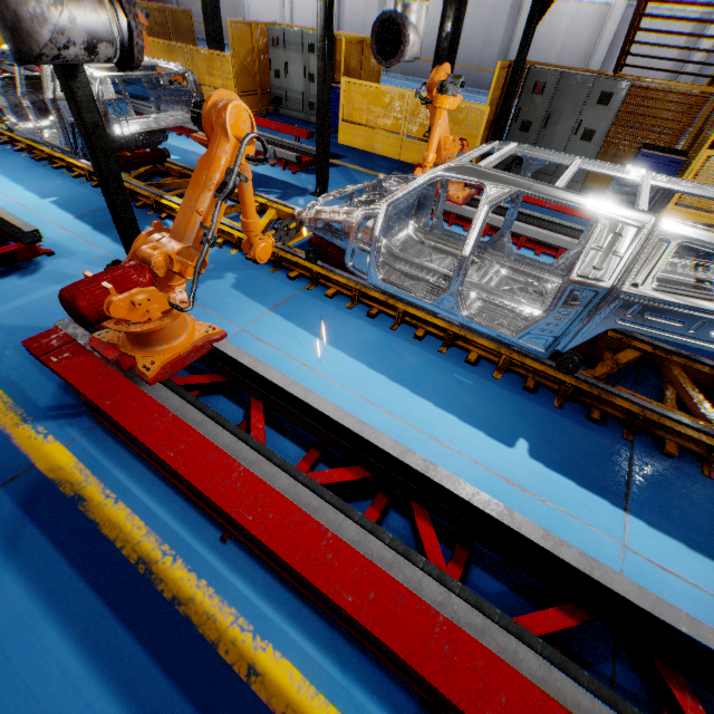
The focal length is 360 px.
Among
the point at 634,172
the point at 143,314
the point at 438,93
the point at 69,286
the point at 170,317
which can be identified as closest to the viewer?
the point at 69,286

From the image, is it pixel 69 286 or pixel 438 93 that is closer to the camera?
pixel 69 286

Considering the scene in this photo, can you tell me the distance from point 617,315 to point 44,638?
4.39m

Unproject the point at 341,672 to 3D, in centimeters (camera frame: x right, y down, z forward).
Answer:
(-9, 180, 204)

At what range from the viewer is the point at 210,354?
339cm

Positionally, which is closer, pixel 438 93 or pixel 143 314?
pixel 143 314

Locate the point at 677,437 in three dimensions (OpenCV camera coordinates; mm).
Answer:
(3048, 769, 3393)

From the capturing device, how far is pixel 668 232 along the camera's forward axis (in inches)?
99.0

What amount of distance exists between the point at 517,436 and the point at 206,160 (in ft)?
11.4

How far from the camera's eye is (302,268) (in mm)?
4992

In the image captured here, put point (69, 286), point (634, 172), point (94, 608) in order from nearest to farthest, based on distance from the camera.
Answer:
point (94, 608) → point (69, 286) → point (634, 172)

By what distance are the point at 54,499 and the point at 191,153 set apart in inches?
330

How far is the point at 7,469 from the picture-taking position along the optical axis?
2699 mm

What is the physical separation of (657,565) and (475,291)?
2945mm

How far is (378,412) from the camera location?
3.40 meters

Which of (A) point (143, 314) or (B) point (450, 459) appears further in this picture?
(B) point (450, 459)

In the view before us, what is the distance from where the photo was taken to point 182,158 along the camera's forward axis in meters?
8.05

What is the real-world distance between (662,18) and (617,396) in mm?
8828

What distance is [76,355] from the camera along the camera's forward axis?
2.77 metres

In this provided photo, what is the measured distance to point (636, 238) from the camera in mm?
2605

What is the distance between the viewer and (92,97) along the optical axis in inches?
136

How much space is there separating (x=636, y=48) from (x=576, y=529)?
79.2 feet

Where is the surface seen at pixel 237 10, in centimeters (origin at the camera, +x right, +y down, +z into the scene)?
(-894, -2583, 2662)
